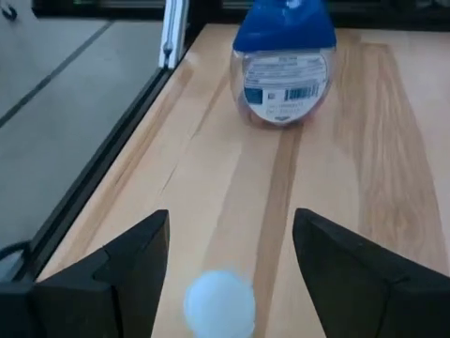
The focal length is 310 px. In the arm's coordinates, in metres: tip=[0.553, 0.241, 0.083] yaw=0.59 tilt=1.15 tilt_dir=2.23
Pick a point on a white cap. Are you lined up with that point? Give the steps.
White cap: at (219, 300)
Where the gripper would land if lowered vertically: (244, 310)
Error right in the picture ≈ -0.008 m
Error up in the picture ≈ -0.020 m (measured in the arm's xy plane; from this camera angle, the point appears above the landing spot)
Picture right, in the arm's axes = (cos(yaw), sin(yaw)) = (cos(0.59), sin(0.59)) = (0.831, 0.556)
Picture up, in the arm's axes = (-sin(yaw), cos(yaw)) = (-0.556, 0.831)
Move = error right · picture right + error up · picture up = -0.008 · (0.831, 0.556) + (-0.020) · (-0.556, 0.831) = (0.004, -0.021) m
Target = tip + move = (0.553, 0.241) + (0.004, -0.021) = (0.557, 0.220) m
Distance to move = √(0.004² + (-0.021)²) = 0.021 m
Lined up (within 0.02 m)? 0.021 ≥ 0.02, so no
